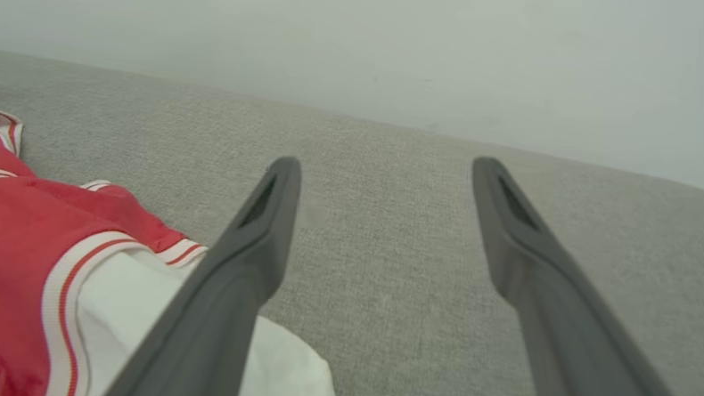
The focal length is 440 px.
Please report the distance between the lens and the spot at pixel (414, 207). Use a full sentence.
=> The depth at the spot at pixel (414, 207) is 300 mm.
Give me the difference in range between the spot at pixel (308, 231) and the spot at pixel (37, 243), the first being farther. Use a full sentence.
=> The spot at pixel (308, 231) is farther from the camera than the spot at pixel (37, 243) by 81 mm.
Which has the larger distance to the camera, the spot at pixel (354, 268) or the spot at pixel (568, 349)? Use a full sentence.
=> Of the spot at pixel (354, 268) and the spot at pixel (568, 349), the one farther from the camera is the spot at pixel (354, 268).
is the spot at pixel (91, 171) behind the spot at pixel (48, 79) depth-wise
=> No.
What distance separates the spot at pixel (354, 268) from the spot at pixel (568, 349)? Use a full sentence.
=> Measured point to point, the spot at pixel (354, 268) and the spot at pixel (568, 349) are 189 mm apart.
